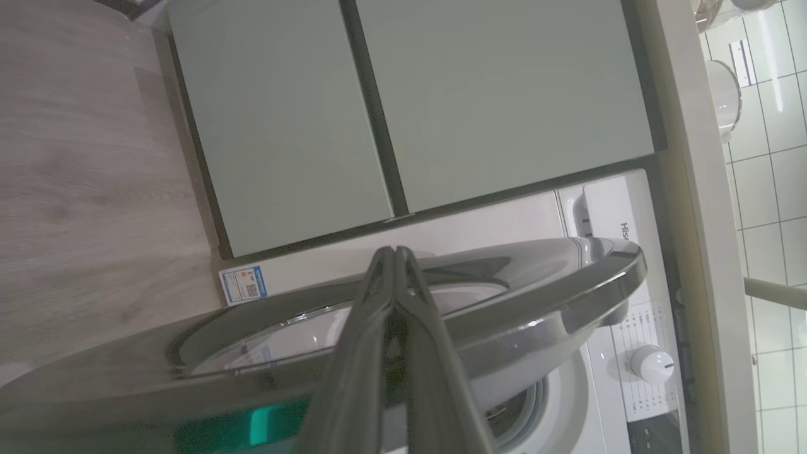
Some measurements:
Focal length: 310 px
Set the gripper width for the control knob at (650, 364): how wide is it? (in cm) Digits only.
7.0
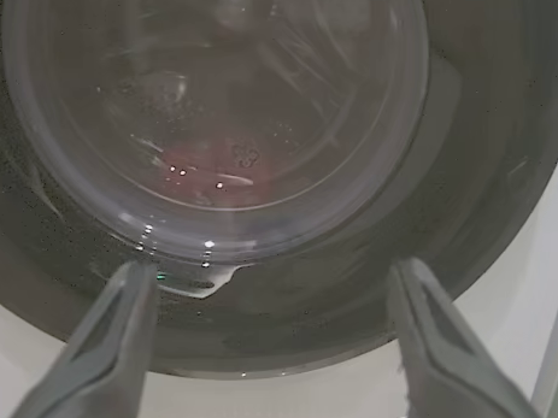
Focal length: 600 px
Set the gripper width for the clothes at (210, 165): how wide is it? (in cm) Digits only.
5.8
